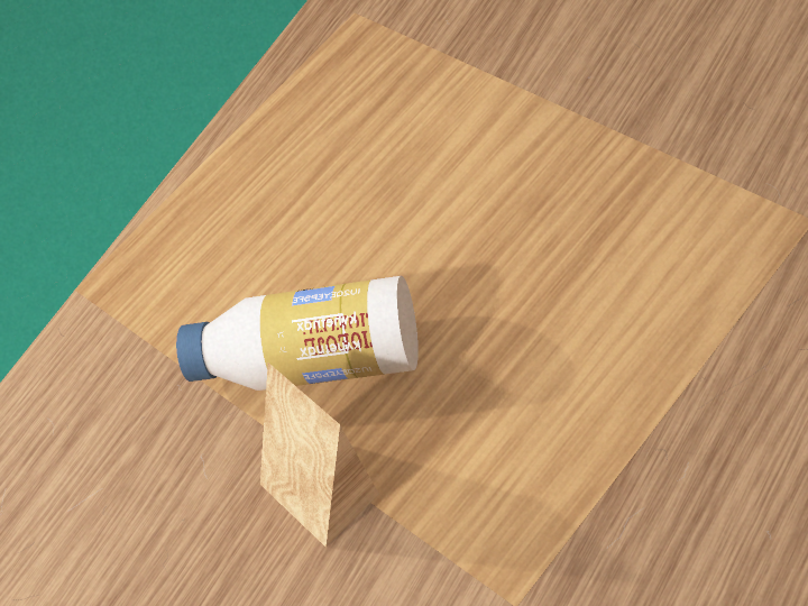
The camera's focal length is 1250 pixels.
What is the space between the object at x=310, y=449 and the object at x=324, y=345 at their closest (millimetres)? 19
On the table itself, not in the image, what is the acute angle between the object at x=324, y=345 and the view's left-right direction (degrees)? 1
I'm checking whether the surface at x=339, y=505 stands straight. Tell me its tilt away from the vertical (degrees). 0
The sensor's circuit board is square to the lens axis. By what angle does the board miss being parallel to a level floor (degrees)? 36
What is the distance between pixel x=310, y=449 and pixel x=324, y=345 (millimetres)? 60
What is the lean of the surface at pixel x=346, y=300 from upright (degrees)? 84
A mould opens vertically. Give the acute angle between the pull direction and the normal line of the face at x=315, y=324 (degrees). 21
